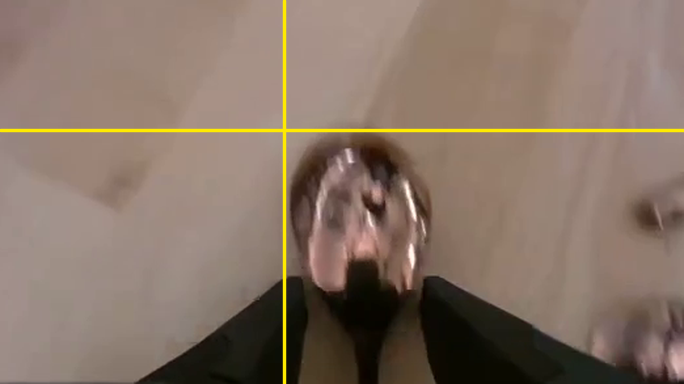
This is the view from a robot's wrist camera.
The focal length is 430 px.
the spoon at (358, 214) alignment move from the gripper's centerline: left 0.3 cm, up 2.6 cm
